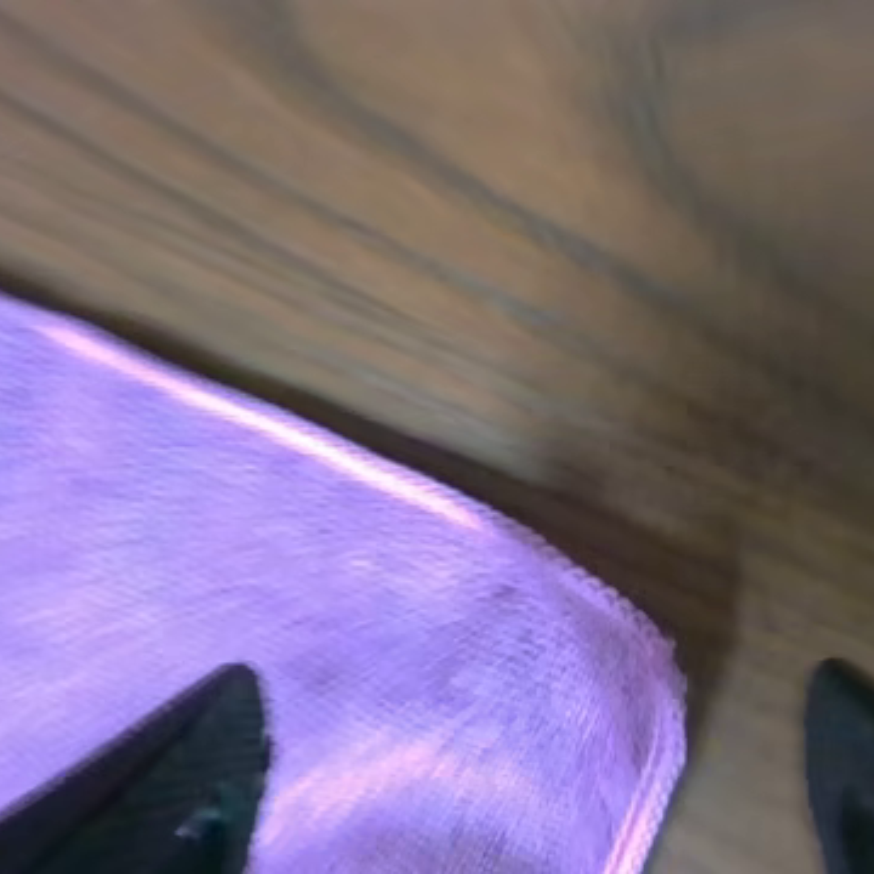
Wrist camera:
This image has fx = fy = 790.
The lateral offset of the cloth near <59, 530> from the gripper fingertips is 9 cm left.
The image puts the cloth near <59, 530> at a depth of 16 cm.
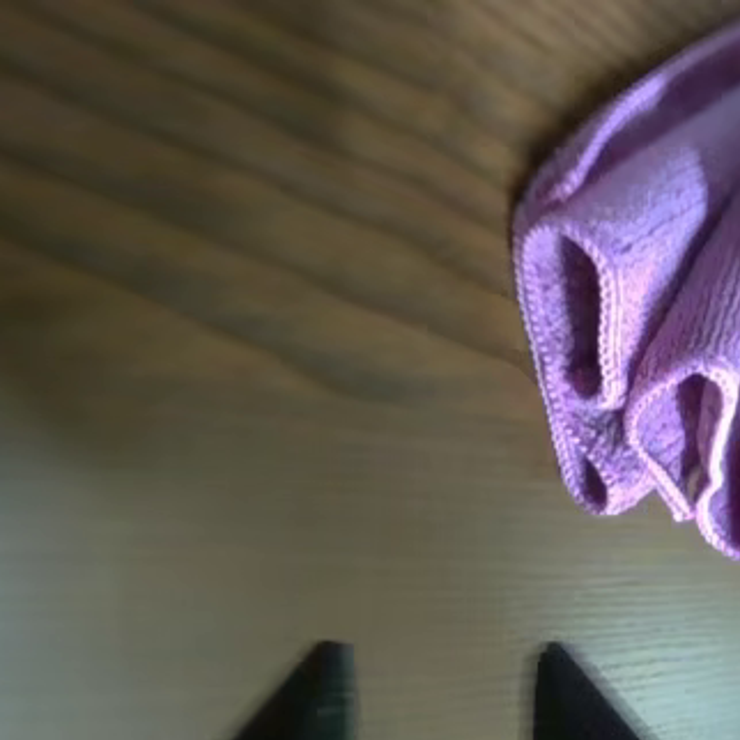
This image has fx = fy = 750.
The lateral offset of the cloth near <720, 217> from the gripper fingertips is 7 cm right.
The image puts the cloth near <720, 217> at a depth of 17 cm.
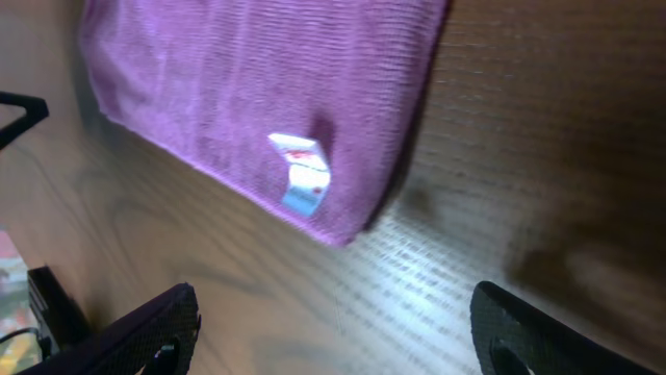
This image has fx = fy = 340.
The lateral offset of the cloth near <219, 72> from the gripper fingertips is 6 cm left.
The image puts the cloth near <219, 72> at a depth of 17 cm.
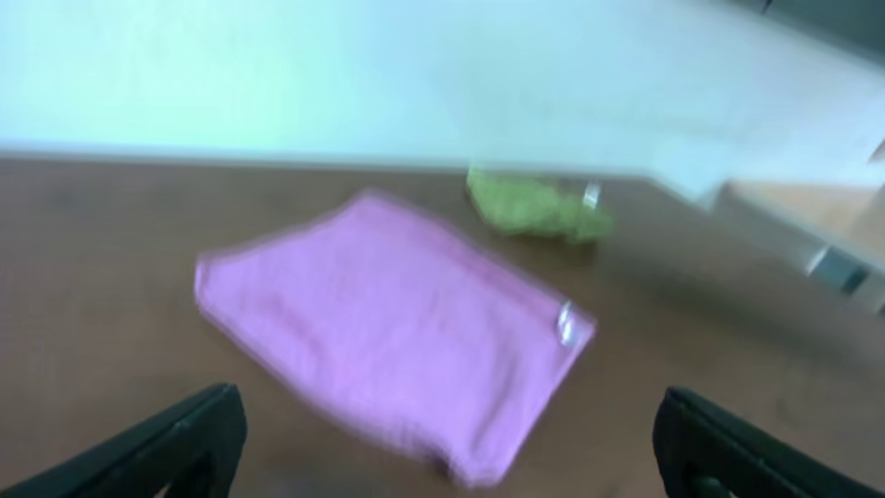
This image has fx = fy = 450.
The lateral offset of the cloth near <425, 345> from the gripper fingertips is 2 cm left.
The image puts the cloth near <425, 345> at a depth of 39 cm.
